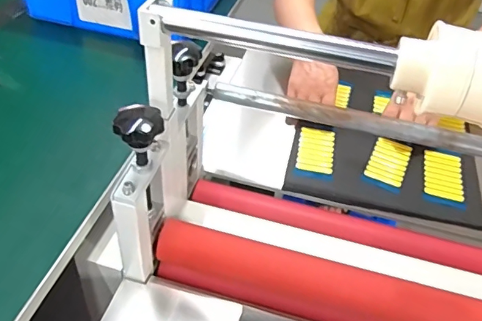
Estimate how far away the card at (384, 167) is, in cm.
71.4
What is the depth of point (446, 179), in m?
0.699
